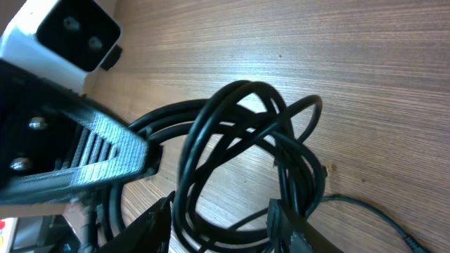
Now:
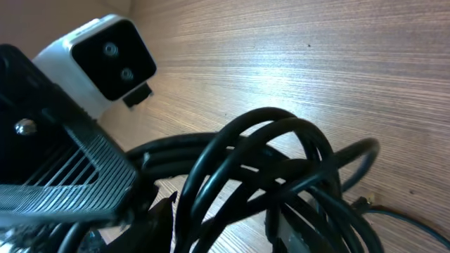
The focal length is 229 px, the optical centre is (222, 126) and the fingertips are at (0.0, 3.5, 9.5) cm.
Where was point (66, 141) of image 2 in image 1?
[77, 126]
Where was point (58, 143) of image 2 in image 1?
[72, 129]
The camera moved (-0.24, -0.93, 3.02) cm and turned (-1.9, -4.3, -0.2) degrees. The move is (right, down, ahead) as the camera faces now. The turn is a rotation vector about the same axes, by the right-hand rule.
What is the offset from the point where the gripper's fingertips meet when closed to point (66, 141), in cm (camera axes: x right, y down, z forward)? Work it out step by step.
Same point in image 1: (77, 126)
Lens distortion: small
With the camera's turn undone = (77, 126) rotated by (1.9, 4.3, 0.2) degrees = (100, 118)
Disparity in x = 100 − 66 = 34 px
Pixels from centre = 100 − 222 = -122 px
Depth = (focal length × move right − pixels from centre × move ahead) / disparity = (229 × (-0.24) − (-122) × 3.02) / 34 = (-54.96 − (-368.44)) / 34 = 313.48 / 34 = 9.2 cm
Right of the camera = (x − centre x) × depth / focal length = (66 − 222) × 9.2 / 229 = -6.3 cm
Down from the camera = (y − centre y) × depth / focal length = (141 − 126) × 9.2 / 229 = 0.6 cm
Offset = (right, down, depth) − fingertips = (-6.3, 0.6, 9.2) − (0.0, 3.5, 9.5) = (-6.3, -2.9, -0.3) cm
Between the fingers? no
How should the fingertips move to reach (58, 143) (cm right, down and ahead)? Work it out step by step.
Same point in image 1: (72, 129)
Lens distortion: small
With the camera's turn undone = (72, 129) rotated by (1.9, 4.3, 0.2) degrees = (95, 121)
Disparity in x = 95 − 58 = 37 px
Pixels from centre = 95 − 222 = -127 px
Depth = (focal length × move right − pixels from centre × move ahead) / disparity = (229 × (-0.24) − (-127) × 3.02) / 37 = (-54.96 − (-383.54)) / 37 = 328.58 / 37 = 8.9 cm
Right of the camera = (x − centre x) × depth / focal length = (58 − 222) × 8.9 / 229 = -6.4 cm
Down from the camera = (y − centre y) × depth / focal length = (143 − 126) × 8.9 / 229 = 0.7 cm
Offset = (right, down, depth) − fingertips = (-6.4, 0.7, 8.9) − (0.0, 3.5, 9.5) = (-6.4, -2.8, -0.6) cm
Between the fingers? no
